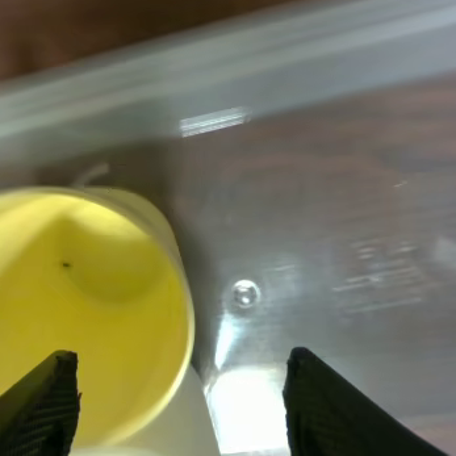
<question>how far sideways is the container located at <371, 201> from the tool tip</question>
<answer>90 mm to the right</answer>
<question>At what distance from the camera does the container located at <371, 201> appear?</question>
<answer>192 mm</answer>
